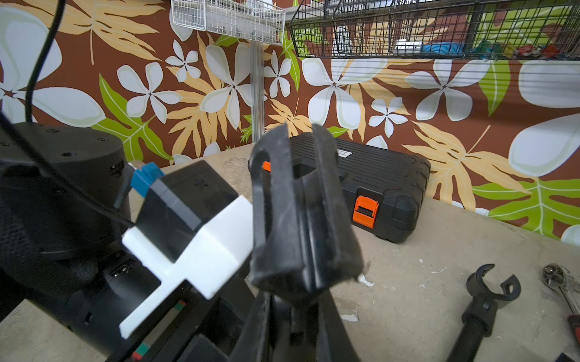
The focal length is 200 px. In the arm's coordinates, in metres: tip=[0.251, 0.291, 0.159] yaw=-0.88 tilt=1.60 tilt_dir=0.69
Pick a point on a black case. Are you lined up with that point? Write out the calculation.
Black case: at (383, 175)
Where the gripper would land if it went straight down: (290, 296)
Gap right in the image: about 0.187 m
Gap up in the image: about 0.300 m
Image right, in the arm's axes = (cos(yaw), sin(yaw)) = (cos(-0.88), sin(-0.88)) = (0.637, -0.771)
Image up, in the arm's axes = (-sin(yaw), cos(yaw)) = (0.771, 0.637)
Move = gap right * image right + gap up * image up = 0.187 * (0.637, -0.771) + 0.300 * (0.771, 0.637) = (0.350, 0.047) m
Goal = tip + move = (0.251, 0.291) + (0.350, 0.047) = (0.601, 0.338) m
Distance to move = sqrt(0.350^2 + 0.047^2) = 0.353 m
Lined up (within 0.02 m)? 0.353 >= 0.02, so no
